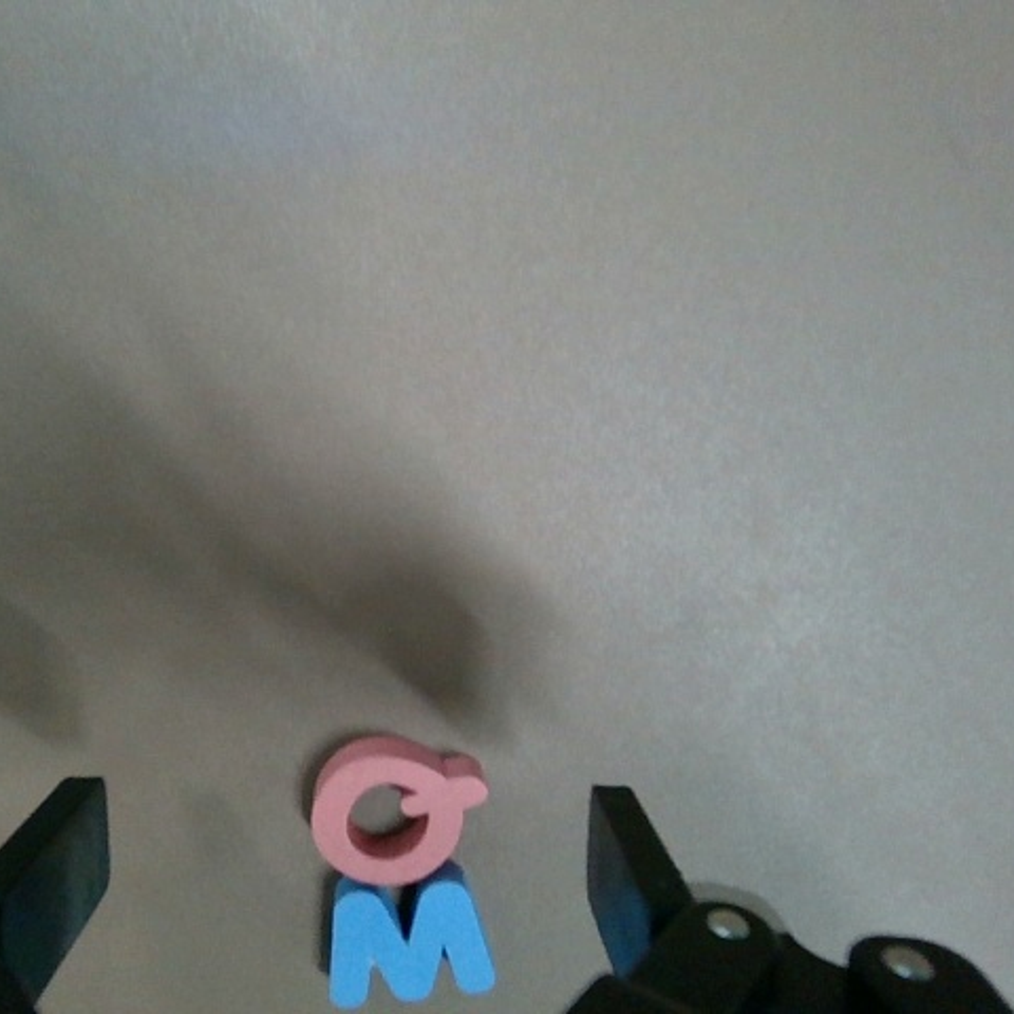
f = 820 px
> The pink rounded letter at x=440, y=786 width? Roughly is fine.
33mm
> What is the depth value of the blue letter at x=368, y=939? Roughly is fine.
184mm
